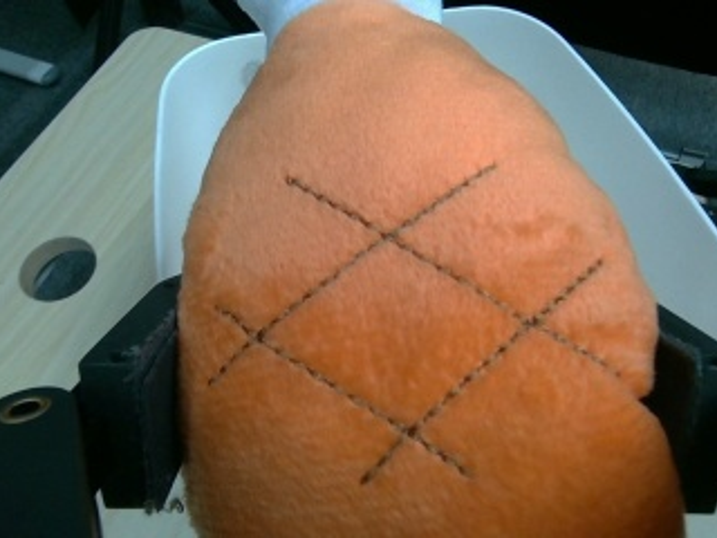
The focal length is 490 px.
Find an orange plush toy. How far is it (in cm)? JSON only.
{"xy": [420, 323], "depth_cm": 6.1}
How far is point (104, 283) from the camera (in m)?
0.32
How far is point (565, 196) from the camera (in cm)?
6.4
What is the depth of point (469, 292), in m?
0.06
